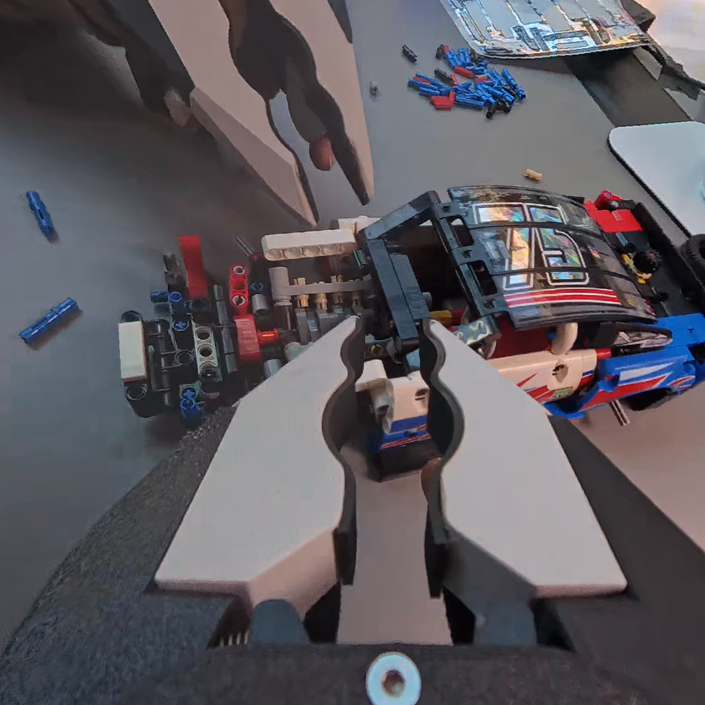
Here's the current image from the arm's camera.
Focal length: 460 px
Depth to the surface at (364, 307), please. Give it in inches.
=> Approx. 7.7 inches
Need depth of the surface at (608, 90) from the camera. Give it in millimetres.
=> Approx. 427 millimetres
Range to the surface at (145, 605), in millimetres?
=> Approx. 63 millimetres
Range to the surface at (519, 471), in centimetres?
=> Approx. 7.8 centimetres
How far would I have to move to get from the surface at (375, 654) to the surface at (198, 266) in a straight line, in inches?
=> Approx. 7.0 inches
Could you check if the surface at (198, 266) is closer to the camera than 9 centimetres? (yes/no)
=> No
